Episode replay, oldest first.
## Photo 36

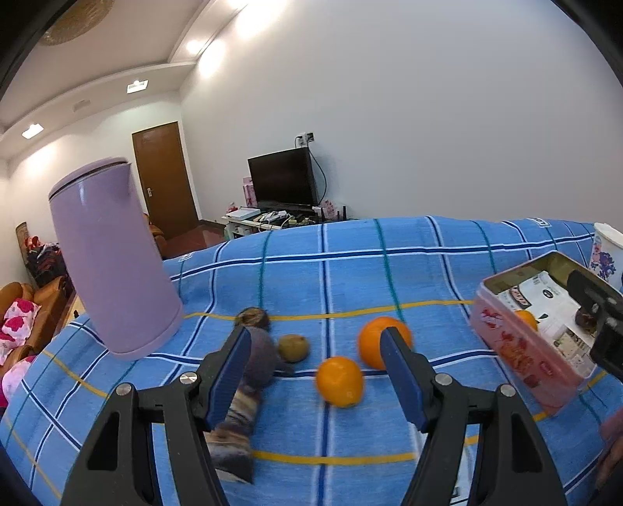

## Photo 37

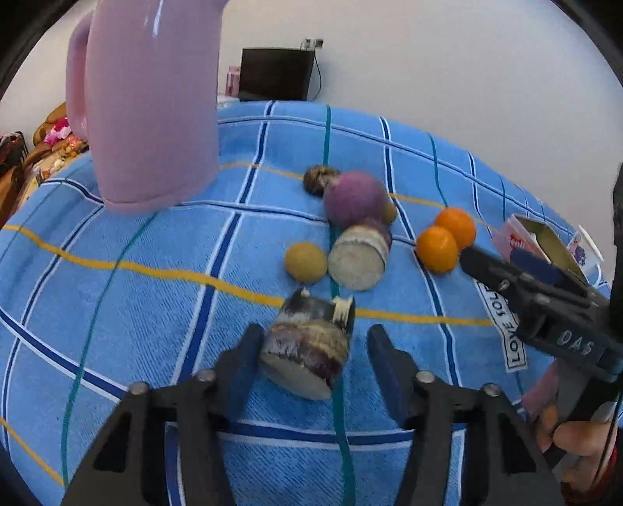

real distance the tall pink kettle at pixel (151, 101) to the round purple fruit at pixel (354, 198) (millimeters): 166
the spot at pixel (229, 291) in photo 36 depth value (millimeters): 297
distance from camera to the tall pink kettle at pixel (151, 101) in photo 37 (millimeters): 109
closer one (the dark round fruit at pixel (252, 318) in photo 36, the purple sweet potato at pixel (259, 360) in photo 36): purple sweet potato
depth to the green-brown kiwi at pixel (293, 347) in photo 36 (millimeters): 198
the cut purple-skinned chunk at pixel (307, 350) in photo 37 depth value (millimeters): 88
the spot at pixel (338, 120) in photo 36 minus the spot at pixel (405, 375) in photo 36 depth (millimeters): 1298
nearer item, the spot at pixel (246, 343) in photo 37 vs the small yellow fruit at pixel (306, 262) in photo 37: spot at pixel (246, 343) in photo 37
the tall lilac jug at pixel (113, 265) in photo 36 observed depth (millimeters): 186
